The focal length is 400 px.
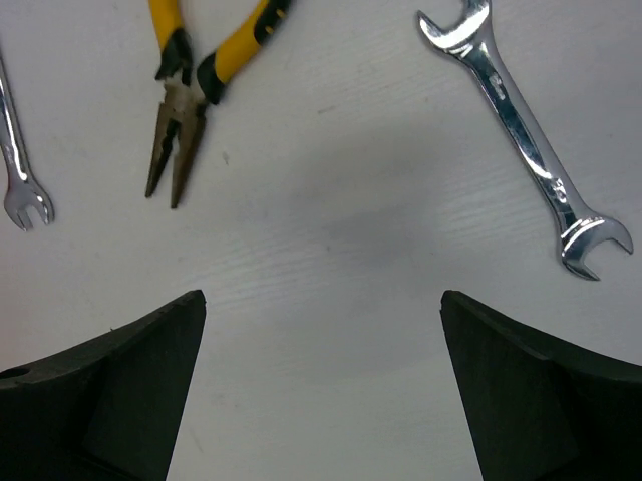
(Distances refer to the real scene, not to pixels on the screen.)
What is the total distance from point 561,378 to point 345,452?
23.5 centimetres

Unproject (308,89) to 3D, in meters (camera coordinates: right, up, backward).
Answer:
(-0.009, 0.080, -0.206)

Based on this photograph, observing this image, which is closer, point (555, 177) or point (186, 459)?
point (555, 177)

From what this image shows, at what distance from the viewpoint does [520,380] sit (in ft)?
0.297

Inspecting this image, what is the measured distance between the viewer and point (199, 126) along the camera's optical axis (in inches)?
8.37

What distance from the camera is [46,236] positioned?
0.254 metres

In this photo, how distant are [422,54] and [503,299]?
0.140 metres

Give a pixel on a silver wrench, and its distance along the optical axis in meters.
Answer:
[527, 130], 0.196 meters

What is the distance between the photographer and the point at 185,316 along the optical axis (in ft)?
0.428

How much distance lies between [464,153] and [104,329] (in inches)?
10.11

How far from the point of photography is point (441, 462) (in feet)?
0.873

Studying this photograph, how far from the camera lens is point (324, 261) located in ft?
0.766

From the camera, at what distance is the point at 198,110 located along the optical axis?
20.8 cm

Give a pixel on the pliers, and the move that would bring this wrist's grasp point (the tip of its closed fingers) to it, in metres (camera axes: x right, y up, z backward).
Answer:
(186, 90), offset (-0.071, 0.103, -0.056)

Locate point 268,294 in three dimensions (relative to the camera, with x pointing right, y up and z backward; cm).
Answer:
(-3.6, -3.2, -24.5)

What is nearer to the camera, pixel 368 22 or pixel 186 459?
pixel 368 22

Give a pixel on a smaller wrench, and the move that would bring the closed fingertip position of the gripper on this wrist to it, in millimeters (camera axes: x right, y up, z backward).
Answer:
[15,161], offset (-188, 73, -90)

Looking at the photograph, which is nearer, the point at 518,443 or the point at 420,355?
the point at 518,443

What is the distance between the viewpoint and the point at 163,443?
0.113 meters

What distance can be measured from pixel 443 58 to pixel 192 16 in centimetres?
13.1
